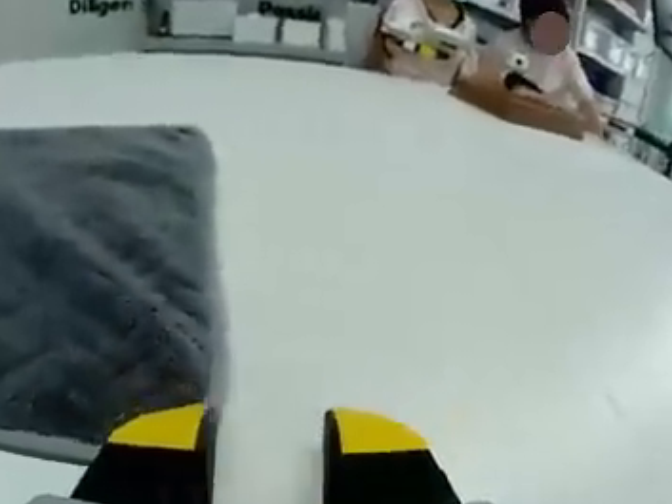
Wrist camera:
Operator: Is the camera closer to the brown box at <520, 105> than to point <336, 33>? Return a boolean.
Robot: true
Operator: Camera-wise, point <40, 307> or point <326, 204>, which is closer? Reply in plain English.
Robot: Point <40, 307> is the nearer one.
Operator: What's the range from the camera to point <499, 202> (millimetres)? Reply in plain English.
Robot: Approximately 354mm.
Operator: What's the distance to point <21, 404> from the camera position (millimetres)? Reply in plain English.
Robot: Looks like 97mm.
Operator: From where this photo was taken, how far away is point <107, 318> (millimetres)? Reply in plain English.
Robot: Estimated at 141mm.
